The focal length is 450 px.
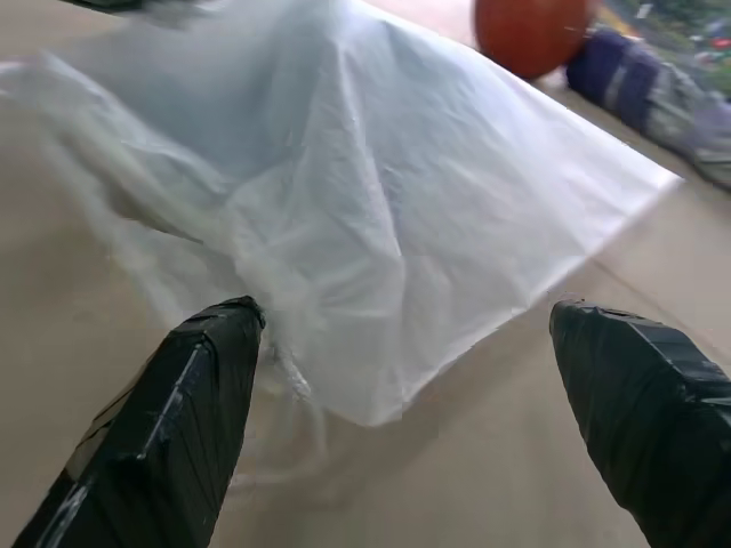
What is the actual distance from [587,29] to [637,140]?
8.9cm

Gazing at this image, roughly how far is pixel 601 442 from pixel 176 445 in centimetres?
6.8

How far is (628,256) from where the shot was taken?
0.684 feet

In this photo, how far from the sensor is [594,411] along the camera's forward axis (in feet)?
0.26

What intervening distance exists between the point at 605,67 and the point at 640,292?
222 mm

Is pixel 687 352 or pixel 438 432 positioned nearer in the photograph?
pixel 687 352

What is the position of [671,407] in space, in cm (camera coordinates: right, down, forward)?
(4.4, 1.9, 6.3)

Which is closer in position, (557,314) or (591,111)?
(557,314)

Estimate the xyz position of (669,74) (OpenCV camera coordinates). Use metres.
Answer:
(0.212, -0.137, 0.308)

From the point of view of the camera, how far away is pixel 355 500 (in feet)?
0.37

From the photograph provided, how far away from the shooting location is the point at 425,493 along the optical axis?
4.64 inches

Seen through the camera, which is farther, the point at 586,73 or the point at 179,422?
the point at 586,73

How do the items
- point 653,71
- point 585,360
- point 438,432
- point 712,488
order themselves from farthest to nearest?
1. point 653,71
2. point 438,432
3. point 585,360
4. point 712,488

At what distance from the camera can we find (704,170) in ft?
1.03

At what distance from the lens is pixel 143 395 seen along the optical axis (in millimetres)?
61

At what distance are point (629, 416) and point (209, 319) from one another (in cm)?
7.2

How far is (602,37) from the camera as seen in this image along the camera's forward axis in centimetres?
33.0

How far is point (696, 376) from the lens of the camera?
6.2 cm

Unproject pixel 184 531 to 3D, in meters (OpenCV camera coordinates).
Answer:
(-0.024, 0.036, 0.062)

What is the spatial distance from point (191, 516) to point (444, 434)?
0.08m

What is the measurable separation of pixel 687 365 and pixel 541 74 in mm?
339

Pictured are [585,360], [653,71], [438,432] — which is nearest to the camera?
[585,360]

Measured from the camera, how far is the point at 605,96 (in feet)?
1.12
